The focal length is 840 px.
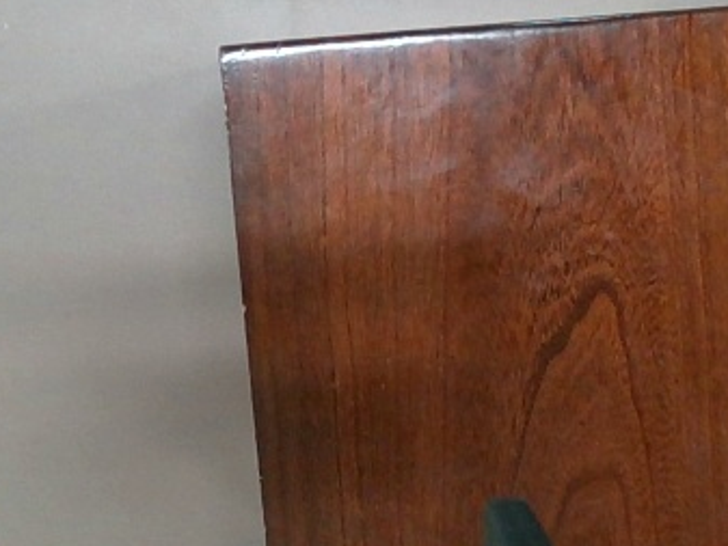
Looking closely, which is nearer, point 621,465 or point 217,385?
point 621,465

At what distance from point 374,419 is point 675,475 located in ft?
0.462

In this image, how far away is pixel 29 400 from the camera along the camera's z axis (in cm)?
57.9

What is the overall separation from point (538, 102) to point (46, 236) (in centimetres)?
35.5

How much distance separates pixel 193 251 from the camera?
0.568 meters

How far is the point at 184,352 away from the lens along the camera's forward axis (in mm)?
583

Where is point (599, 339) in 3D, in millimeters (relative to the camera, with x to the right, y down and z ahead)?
(103, 29, 383)

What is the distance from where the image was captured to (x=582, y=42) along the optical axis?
35.3 centimetres

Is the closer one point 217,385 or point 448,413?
point 448,413

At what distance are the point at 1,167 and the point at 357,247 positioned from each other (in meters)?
0.306

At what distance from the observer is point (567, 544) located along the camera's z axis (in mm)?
405

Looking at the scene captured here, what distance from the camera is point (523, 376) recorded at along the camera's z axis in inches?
15.11

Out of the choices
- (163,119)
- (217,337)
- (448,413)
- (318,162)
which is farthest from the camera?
(217,337)

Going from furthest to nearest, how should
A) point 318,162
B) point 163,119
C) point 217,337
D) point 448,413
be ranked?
point 217,337
point 163,119
point 448,413
point 318,162

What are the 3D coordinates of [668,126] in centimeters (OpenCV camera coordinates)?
(12.9, -6.3, 36.4)

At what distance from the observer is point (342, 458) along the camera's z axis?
1.262ft

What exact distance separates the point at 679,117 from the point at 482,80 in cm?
8.6

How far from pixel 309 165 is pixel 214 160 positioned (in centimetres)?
21.9

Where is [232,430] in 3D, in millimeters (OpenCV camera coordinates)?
(-94, 111, 598)

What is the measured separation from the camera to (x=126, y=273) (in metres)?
0.567

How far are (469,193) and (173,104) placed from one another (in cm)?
26.2

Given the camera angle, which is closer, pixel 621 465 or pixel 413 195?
pixel 413 195

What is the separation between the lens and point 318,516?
0.390 metres
